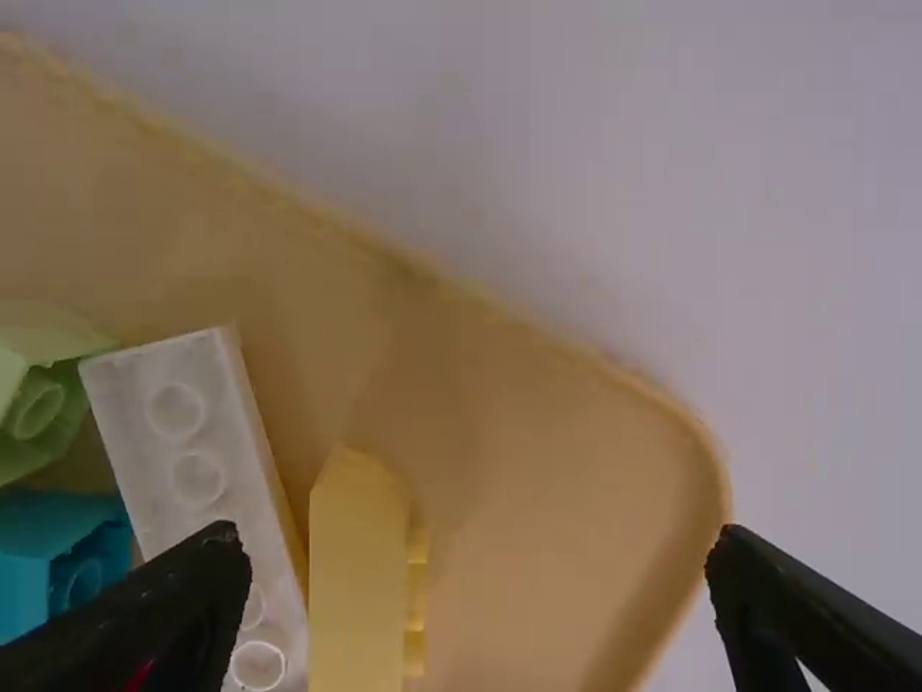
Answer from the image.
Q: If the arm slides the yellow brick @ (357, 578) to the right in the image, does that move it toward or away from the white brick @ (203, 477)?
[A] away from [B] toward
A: A
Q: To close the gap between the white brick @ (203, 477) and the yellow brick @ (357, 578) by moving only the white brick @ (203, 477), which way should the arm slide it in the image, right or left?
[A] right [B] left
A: A
